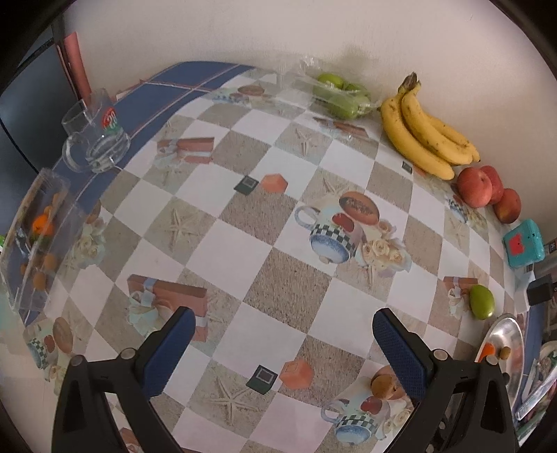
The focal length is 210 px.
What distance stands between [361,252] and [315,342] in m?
0.103

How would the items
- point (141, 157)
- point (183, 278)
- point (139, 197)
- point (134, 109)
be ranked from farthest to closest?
point (134, 109), point (141, 157), point (139, 197), point (183, 278)

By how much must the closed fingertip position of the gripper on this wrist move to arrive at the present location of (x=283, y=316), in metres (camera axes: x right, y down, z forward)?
(0.001, 0.029, 0.055)

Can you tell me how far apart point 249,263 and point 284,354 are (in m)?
0.090

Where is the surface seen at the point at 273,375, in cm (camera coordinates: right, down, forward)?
(-0.8, 11.5, 16.4)

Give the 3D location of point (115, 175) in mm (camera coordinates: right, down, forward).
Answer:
(-239, -101, 226)

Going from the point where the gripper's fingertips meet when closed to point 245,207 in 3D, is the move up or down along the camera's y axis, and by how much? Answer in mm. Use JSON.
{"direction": "up", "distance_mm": 75}

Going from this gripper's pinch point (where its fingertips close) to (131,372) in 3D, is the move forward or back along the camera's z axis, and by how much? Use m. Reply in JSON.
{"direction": "back", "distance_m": 0.080}

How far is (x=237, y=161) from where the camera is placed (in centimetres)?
24.4

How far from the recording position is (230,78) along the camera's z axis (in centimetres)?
33.4

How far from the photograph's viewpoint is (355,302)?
19.7 centimetres

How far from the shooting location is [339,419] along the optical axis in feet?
0.491

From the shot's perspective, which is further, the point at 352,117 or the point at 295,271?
the point at 352,117

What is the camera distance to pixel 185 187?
0.226 metres

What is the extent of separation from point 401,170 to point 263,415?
13.70 inches

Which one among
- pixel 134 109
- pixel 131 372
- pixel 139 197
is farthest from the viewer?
pixel 134 109

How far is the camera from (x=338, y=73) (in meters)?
0.312

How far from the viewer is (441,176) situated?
0.264 metres

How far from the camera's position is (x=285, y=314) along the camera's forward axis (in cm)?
18.7

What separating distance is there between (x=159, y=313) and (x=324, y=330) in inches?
6.18

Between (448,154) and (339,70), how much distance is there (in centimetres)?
26.2

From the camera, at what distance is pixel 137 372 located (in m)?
0.053

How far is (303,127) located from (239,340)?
28.3cm

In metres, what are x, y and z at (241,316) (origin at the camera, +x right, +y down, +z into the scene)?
(-0.037, 0.064, 0.182)

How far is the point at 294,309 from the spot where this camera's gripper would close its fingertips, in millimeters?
64

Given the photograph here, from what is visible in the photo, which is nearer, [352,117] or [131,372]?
[131,372]
